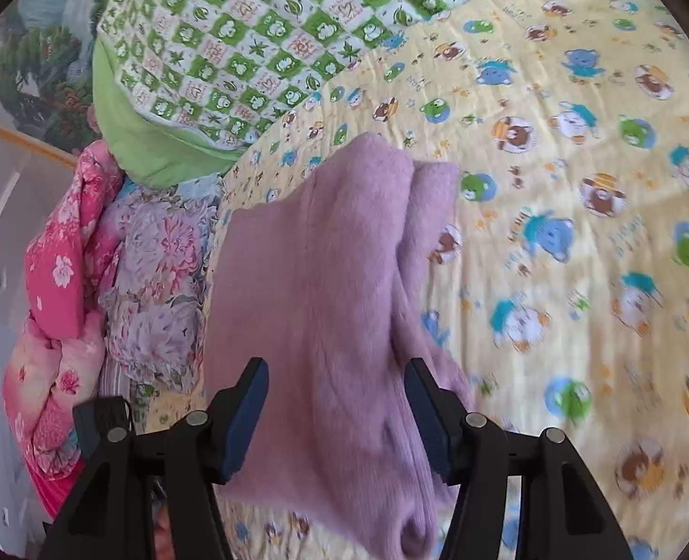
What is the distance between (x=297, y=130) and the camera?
0.361 meters

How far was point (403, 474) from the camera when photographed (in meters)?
0.100

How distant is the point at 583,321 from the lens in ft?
0.383

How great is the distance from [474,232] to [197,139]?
1.631ft

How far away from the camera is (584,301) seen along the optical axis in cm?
11.9

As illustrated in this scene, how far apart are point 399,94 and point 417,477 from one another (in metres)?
0.290

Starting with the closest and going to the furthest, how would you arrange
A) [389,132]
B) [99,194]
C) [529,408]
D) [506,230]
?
1. [529,408]
2. [506,230]
3. [389,132]
4. [99,194]

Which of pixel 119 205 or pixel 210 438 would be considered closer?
pixel 210 438

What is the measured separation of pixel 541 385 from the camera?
122 millimetres

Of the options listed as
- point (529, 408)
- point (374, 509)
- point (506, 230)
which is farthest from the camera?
point (506, 230)

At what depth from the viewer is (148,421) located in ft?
1.683

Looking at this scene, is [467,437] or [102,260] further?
[102,260]

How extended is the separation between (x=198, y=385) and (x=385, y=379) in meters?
0.445

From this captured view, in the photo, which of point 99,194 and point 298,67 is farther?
point 99,194

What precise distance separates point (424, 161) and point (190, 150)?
494mm

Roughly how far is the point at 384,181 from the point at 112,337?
64.6 cm

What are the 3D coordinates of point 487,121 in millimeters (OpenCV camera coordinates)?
(105, -117, 171)

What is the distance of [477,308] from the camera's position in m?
0.162

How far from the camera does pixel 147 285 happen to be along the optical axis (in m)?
0.498

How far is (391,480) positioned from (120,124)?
687 mm

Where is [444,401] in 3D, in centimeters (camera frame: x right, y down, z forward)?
(3.3, 3.9, 8.4)

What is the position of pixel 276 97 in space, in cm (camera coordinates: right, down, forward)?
(-9.9, -27.5, 36.6)

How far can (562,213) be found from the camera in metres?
0.136
